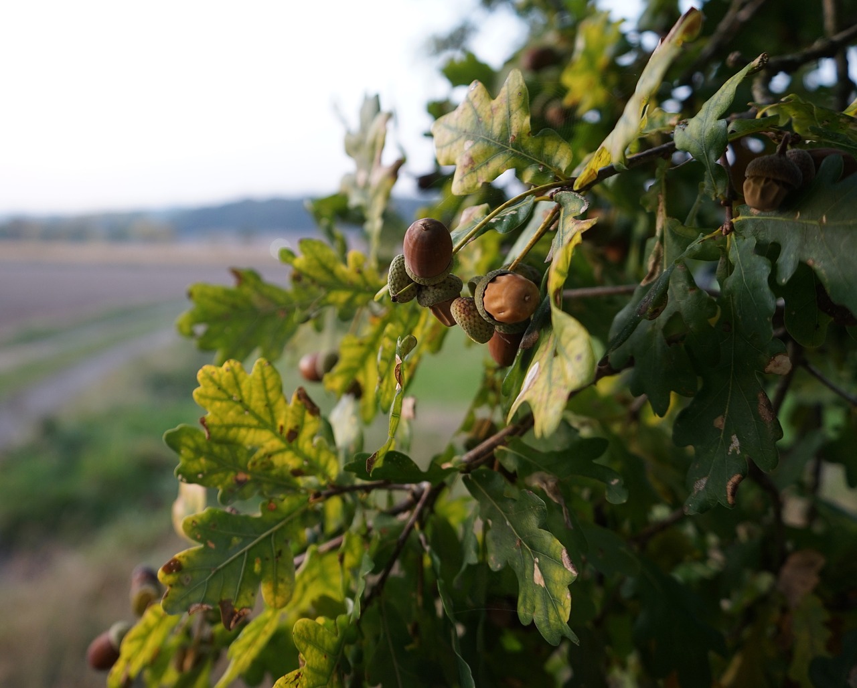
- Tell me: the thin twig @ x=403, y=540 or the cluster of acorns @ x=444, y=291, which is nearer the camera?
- The cluster of acorns
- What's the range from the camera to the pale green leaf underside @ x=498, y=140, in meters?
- Roughly 0.29 metres
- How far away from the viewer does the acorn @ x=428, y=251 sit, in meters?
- Roughly 0.26 metres
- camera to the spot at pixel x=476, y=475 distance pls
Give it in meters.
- Roughly 0.31 metres
